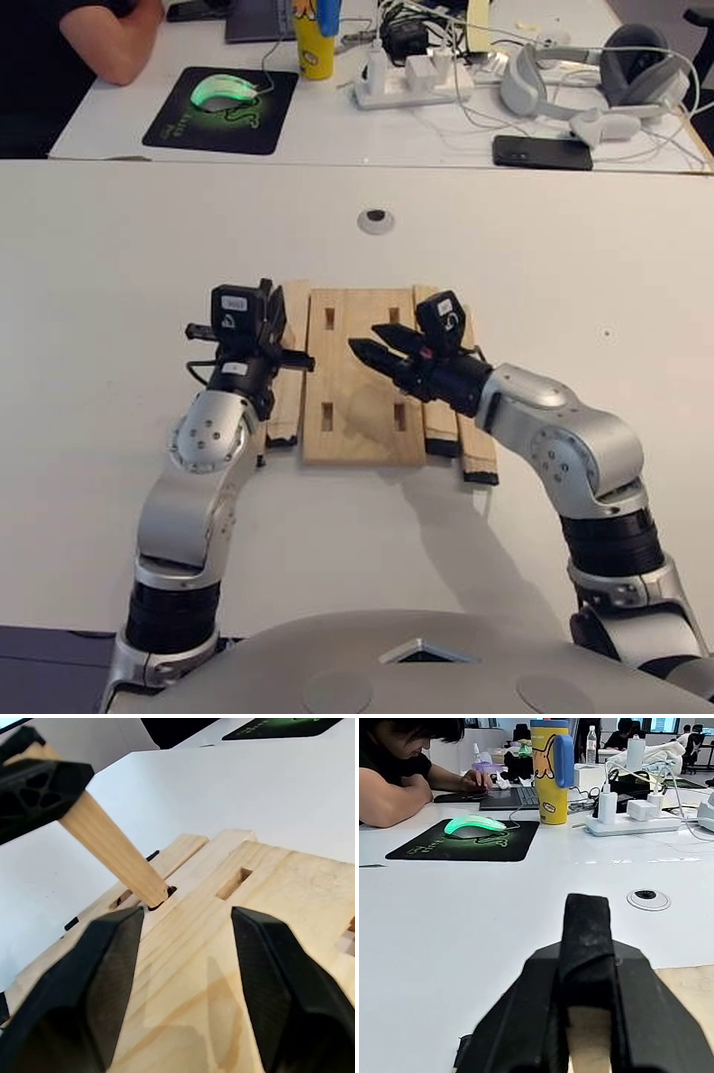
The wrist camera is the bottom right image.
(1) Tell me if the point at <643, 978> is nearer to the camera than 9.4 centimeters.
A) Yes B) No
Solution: A
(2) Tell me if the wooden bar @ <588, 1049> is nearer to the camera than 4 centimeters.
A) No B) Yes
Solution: A
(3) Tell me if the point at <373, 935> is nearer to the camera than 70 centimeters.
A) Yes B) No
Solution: A
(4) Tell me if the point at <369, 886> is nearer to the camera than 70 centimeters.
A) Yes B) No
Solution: A
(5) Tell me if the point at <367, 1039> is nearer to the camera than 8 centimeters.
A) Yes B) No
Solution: B
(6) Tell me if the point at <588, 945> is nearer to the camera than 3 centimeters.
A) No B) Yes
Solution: A
